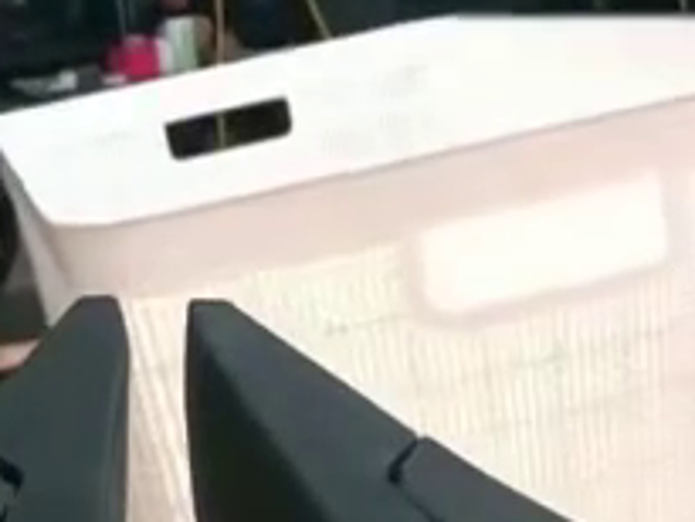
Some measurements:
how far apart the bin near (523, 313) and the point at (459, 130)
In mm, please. 359mm.
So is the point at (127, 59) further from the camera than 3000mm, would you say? Yes.
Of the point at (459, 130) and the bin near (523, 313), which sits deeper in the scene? The point at (459, 130).
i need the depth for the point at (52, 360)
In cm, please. 8.7cm.
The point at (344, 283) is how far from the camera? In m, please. 0.341m.
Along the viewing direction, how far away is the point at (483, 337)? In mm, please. 365mm.
